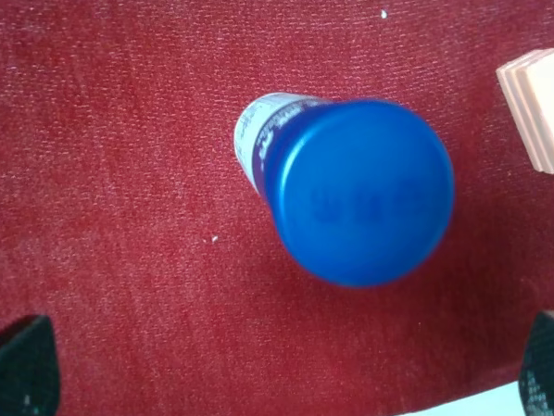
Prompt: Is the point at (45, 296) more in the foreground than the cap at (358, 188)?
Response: No.

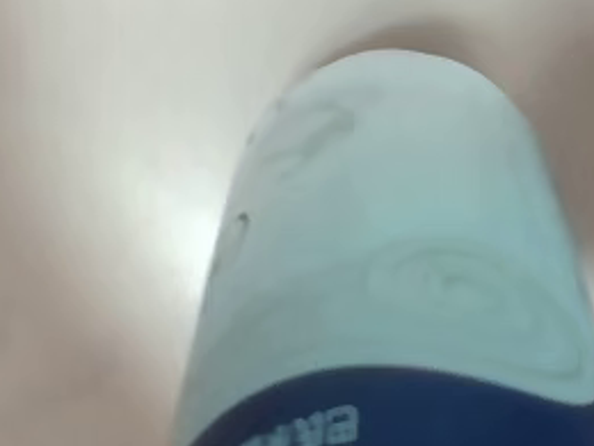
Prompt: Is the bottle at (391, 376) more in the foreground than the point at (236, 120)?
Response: Yes.

